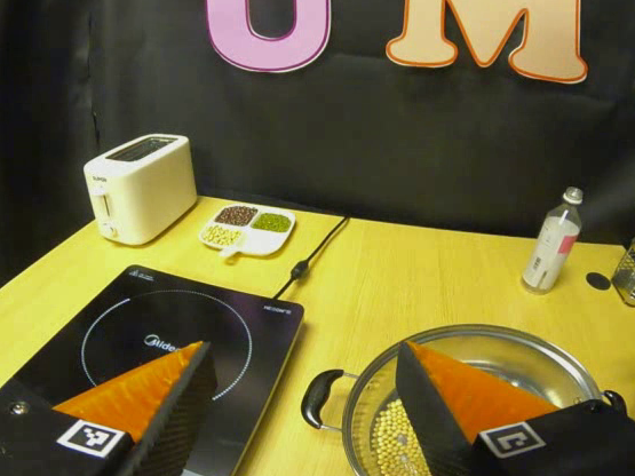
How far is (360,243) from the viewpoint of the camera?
645mm

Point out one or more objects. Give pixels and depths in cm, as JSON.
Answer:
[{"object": "white toaster", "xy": [137, 185], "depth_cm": 55.2}, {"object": "steel pot", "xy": [489, 346], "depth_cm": 36.5}, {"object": "plastic bottle", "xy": [553, 240], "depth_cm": 45.5}, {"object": "black induction cooktop", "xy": [158, 335], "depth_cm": 37.3}]

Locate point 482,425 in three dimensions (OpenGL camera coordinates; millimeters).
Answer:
(50, -67, -90)

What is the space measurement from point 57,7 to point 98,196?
1.846ft

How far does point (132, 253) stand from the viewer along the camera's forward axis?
0.592 m

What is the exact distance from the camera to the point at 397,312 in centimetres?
49.4

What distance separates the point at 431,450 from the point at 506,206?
61.8cm

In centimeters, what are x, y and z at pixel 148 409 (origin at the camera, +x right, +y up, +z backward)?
(-5.3, -6.5, -9.7)

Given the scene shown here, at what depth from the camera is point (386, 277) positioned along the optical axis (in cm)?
56.4

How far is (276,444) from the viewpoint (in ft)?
1.039

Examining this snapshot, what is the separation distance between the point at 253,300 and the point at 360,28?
487mm

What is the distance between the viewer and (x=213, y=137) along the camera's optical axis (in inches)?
27.25

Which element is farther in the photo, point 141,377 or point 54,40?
point 54,40

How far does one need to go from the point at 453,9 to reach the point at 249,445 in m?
0.681

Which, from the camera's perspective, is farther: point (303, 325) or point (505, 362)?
point (303, 325)

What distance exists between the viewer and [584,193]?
55.7 centimetres

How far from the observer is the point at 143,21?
575 mm

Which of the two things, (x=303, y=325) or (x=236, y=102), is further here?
(x=236, y=102)
